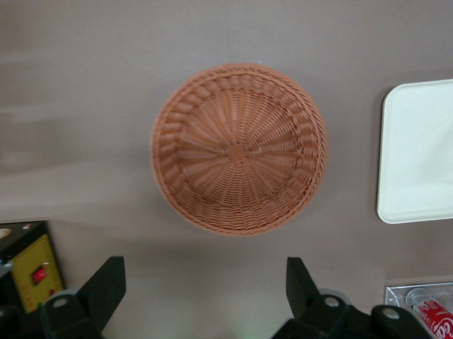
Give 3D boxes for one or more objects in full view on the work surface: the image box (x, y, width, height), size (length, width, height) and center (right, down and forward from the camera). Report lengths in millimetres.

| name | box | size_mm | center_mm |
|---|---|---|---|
| brown wicker basket | [151, 64, 176, 172] | [283, 278, 60] | [21, -27, 479] |

